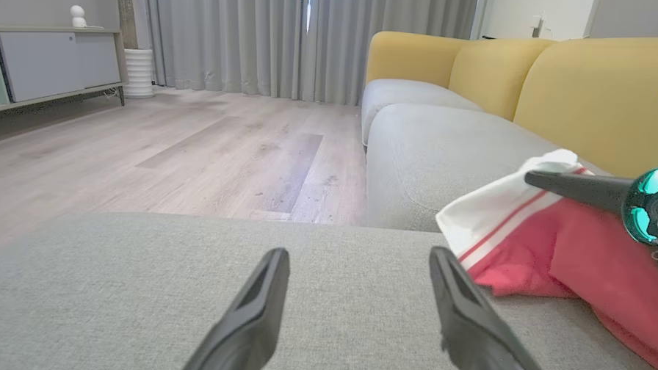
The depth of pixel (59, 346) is 8.8 inches.
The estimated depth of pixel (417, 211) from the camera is 23.2 inches.
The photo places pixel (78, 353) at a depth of 8.5 inches.
